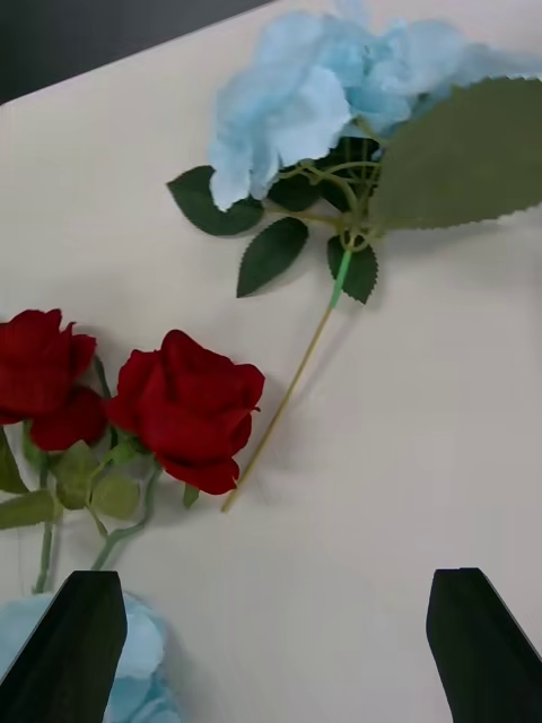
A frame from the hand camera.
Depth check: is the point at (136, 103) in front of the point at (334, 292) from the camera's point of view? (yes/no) No
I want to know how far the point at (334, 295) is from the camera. 250 mm
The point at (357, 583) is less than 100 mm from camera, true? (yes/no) No
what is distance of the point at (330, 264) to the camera 256 mm
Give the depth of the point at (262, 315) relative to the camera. 280 mm
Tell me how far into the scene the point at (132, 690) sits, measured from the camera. 243 mm
